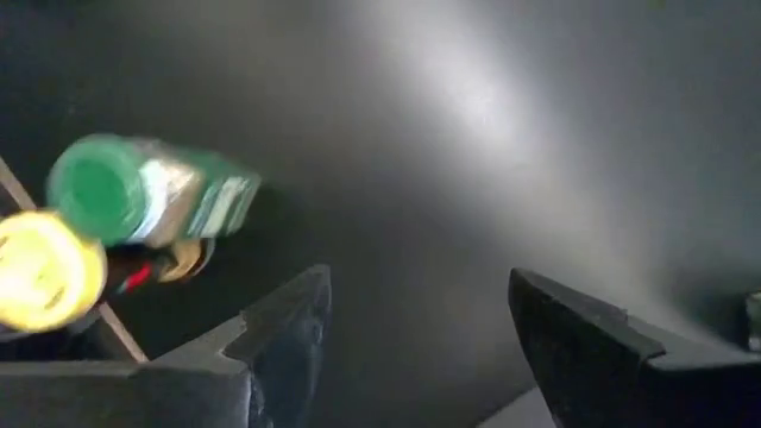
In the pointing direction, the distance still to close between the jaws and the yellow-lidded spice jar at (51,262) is 50 mm.
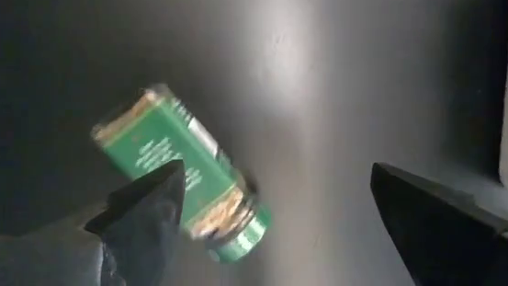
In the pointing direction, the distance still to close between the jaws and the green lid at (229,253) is 32 mm.
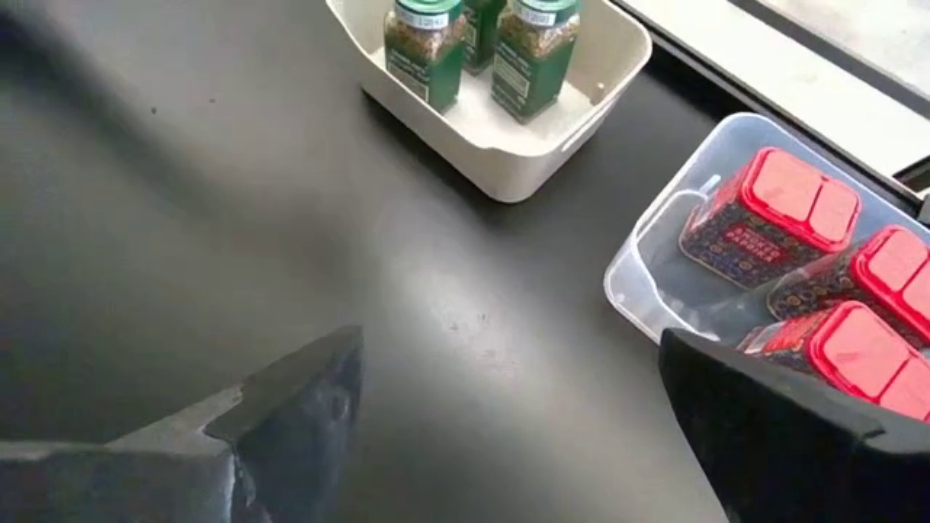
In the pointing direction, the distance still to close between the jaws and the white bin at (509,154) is 193 mm.
